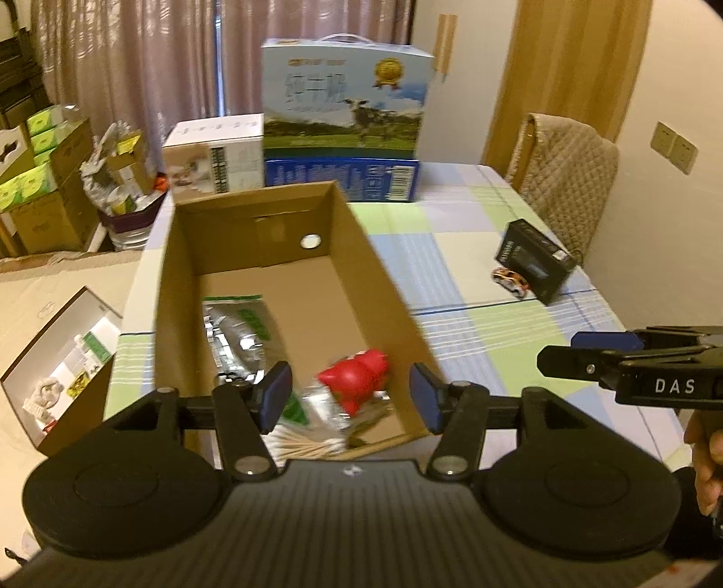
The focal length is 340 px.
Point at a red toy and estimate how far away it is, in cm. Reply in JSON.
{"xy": [355, 378], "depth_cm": 30.0}
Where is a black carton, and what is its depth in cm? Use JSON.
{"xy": [525, 252], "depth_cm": 48.6}
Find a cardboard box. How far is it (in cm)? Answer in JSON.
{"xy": [209, 156], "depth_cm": 51.4}
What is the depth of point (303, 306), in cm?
44.2
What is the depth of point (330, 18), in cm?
111.1
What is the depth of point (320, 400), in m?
0.334
